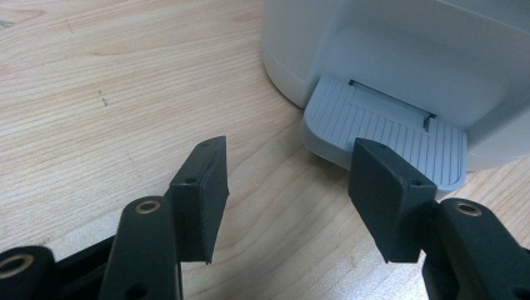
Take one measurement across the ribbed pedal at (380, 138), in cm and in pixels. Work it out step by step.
Actual size ≈ 6.8 cm
Edges: (306, 107), (465, 173)
Apparent size = √((465 - 306)² + (173 - 107)²) = 172 px
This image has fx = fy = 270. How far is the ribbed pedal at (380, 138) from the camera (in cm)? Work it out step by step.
Depth = focal length × actual size / apparent size = 270 × 6.8 / 172 = 10.7 cm
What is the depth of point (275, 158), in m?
0.134
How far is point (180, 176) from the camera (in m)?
0.073
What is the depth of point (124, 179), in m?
0.120
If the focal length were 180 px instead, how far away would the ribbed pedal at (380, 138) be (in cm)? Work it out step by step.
Depth = focal length × actual size / apparent size = 180 × 6.8 / 172 = 7.1 cm
